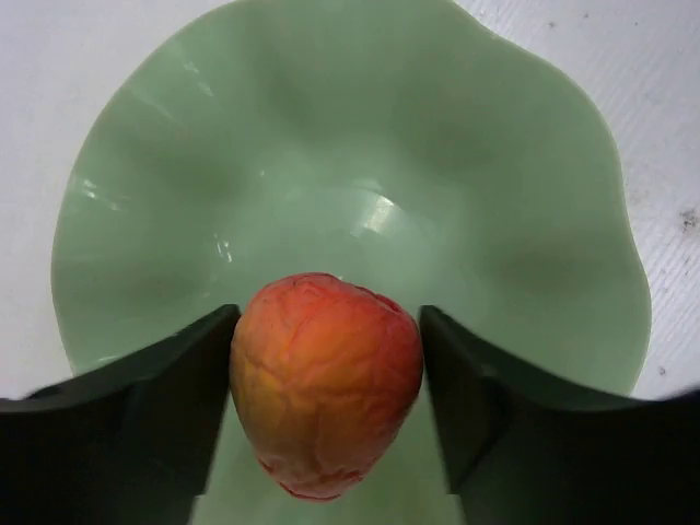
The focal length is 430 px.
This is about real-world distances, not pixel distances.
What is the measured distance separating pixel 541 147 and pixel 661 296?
0.104 m

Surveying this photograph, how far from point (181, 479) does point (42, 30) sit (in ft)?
0.895

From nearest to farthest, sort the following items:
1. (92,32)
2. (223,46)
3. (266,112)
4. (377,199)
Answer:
(223,46), (266,112), (377,199), (92,32)

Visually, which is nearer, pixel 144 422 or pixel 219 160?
pixel 144 422

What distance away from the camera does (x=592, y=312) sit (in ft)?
0.508

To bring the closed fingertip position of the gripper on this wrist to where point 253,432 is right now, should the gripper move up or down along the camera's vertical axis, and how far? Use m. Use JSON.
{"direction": "down", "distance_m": 0.028}

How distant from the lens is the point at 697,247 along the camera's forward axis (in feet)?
0.640

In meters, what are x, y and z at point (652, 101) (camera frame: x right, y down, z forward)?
(0.143, -0.077, 0.194)

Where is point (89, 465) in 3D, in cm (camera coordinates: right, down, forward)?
(-4.0, 3.1, 6.6)

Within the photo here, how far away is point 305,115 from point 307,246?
65mm

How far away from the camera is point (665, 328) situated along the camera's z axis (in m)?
0.200

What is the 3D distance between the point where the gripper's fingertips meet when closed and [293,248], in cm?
8.1

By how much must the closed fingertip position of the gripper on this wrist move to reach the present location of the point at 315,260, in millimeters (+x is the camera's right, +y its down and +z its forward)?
(-9, -21, 73)

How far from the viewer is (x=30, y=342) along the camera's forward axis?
0.258 meters

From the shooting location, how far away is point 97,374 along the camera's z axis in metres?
0.088

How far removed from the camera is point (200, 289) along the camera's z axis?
0.718ft

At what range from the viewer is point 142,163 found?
0.612 feet

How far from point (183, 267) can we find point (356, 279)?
8.7cm

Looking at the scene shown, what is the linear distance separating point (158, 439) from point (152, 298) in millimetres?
133

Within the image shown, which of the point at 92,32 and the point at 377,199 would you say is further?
the point at 92,32

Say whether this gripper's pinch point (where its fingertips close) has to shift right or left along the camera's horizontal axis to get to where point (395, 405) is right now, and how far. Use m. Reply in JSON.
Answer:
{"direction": "right", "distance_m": 0.019}

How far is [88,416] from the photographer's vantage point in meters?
0.066

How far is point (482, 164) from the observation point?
0.184 meters

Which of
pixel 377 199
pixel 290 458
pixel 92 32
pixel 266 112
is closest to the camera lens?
pixel 290 458

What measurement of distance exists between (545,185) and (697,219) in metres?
0.092

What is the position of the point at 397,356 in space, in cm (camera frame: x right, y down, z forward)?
(1.5, 2.4, 11.5)
